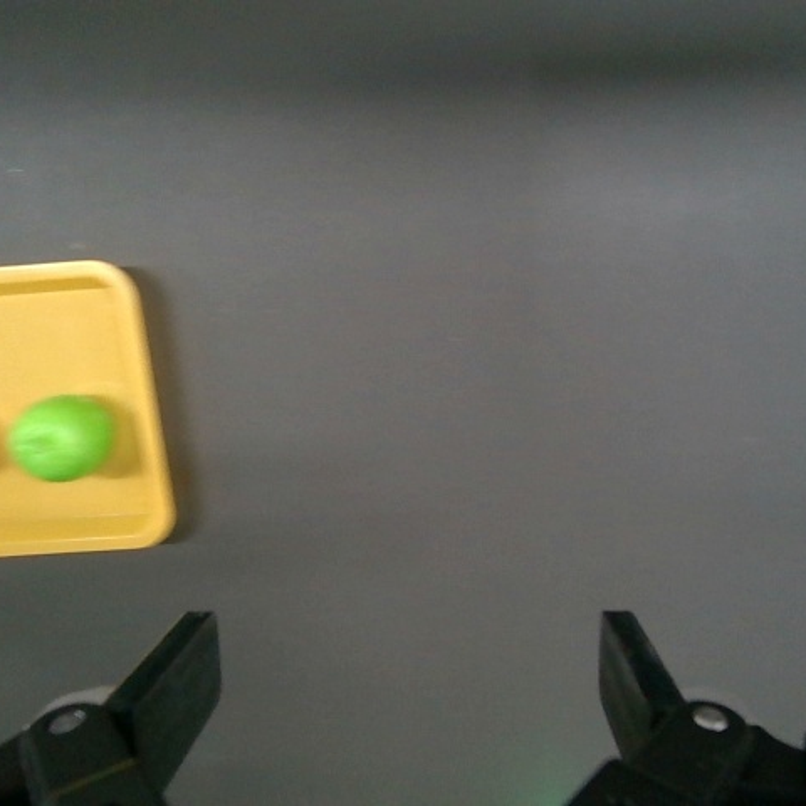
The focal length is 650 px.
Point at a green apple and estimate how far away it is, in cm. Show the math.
Location: (59, 440)
Opposite edges: (61, 397), (61, 481)
Span in the image = 481 - 397 = 84 px
True span ~ 7.1 cm
Distance from the camera = focal length * true span / span in the image = 650 * 7.1 / 84 = 54.9 cm
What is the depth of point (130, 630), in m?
0.642
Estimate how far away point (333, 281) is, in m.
0.572
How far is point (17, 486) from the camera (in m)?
0.611
